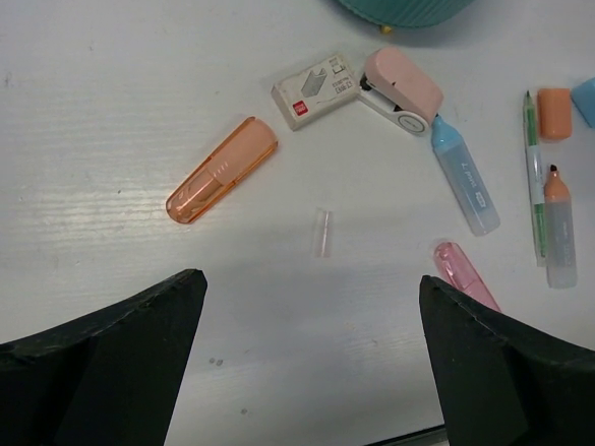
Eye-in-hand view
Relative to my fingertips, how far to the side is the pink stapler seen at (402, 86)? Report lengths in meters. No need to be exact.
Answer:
Right 0.05 meters
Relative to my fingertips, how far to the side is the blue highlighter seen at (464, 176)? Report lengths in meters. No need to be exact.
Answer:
Right 0.11 meters
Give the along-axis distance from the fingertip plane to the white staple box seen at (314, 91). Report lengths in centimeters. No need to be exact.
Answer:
16 centimeters
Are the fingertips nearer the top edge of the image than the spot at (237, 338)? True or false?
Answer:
True
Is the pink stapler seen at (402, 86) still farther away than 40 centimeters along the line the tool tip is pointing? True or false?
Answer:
False
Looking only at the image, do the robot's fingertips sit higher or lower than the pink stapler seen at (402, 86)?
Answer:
Lower
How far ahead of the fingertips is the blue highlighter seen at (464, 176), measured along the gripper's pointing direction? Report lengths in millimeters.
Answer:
145 millimeters
